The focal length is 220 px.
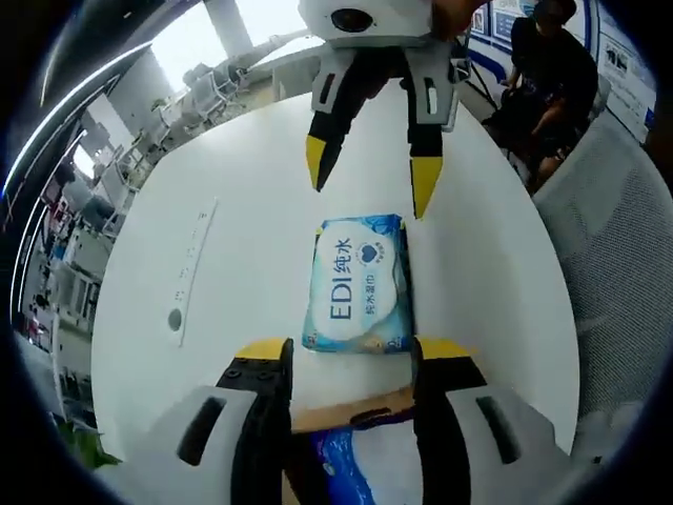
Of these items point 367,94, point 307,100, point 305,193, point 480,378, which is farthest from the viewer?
point 307,100

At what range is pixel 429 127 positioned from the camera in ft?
0.406

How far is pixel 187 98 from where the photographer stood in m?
1.847

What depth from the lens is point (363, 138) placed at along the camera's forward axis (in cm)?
39.4

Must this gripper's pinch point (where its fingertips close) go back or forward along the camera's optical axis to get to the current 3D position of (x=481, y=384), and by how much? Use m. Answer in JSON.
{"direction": "back", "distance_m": 0.068}

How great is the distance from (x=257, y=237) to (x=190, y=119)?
318.0cm

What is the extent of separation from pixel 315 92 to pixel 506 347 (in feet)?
1.025

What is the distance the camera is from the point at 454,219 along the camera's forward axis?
0.272m

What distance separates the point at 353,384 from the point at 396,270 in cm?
12.9

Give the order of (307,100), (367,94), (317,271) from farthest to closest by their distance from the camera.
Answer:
(307,100) > (317,271) > (367,94)

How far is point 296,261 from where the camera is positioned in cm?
28.8

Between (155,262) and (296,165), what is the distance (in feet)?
1.257

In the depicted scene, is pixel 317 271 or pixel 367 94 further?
pixel 317 271

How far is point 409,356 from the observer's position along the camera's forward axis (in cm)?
20.4

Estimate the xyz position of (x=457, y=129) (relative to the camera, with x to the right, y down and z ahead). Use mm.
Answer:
(225, -231, 366)

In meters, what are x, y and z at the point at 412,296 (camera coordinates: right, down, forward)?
(0.074, 0.057, 0.236)

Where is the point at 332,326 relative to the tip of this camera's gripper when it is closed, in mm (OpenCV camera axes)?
(-9, 17, 52)

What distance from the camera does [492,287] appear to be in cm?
21.7

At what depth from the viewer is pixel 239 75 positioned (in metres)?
2.848

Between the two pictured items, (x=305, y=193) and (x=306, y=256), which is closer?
(x=306, y=256)

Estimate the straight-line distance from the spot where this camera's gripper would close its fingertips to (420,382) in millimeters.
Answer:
60

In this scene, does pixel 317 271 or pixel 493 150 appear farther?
pixel 493 150

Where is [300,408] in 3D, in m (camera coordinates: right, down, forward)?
(-0.051, 0.181, 0.193)

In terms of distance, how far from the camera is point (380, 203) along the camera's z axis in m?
0.308

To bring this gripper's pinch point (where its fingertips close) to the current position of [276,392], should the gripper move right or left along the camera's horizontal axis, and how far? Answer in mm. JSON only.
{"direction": "left", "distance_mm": 22}

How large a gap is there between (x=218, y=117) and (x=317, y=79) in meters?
3.263

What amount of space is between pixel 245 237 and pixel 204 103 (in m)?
2.998
